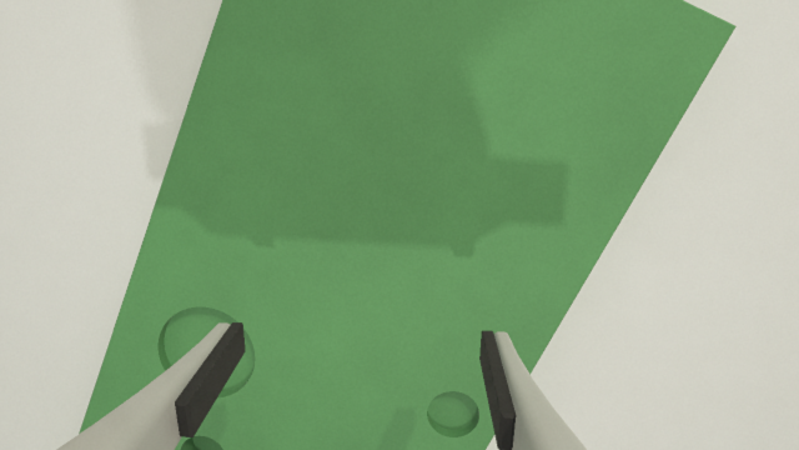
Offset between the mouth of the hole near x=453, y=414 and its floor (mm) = 3
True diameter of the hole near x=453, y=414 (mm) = 14
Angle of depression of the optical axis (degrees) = 76
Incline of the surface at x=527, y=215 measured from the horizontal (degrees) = 0
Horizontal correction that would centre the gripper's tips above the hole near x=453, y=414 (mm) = 43
